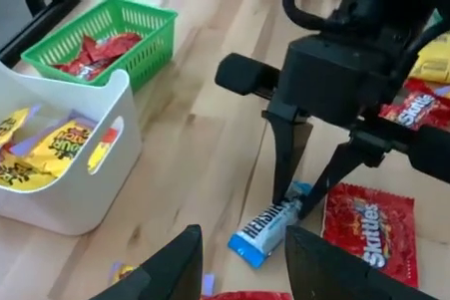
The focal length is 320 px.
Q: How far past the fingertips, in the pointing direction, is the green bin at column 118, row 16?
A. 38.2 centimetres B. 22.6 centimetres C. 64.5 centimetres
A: A.
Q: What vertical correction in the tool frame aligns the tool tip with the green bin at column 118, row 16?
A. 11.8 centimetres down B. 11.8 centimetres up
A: B.
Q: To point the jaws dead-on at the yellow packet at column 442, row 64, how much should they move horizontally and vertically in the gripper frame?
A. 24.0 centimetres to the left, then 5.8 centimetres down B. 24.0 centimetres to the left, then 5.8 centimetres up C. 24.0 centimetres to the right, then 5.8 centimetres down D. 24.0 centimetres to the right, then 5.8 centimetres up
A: D.
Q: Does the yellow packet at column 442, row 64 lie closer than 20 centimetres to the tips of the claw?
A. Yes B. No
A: B.
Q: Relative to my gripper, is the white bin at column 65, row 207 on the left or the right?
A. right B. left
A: B.
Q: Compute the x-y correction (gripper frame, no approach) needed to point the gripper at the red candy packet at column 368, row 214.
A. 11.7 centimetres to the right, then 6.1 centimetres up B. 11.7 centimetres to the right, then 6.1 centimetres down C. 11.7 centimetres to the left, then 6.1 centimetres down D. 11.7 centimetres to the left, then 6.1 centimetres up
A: B.
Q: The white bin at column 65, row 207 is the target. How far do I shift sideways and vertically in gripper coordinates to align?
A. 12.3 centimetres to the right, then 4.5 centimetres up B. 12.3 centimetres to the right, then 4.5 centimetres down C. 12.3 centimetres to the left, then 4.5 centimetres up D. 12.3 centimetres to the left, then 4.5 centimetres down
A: D.
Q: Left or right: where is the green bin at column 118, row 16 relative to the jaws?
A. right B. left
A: B.
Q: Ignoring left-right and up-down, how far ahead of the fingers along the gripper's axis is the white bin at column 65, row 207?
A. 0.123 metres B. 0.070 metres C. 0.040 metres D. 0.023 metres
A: A.
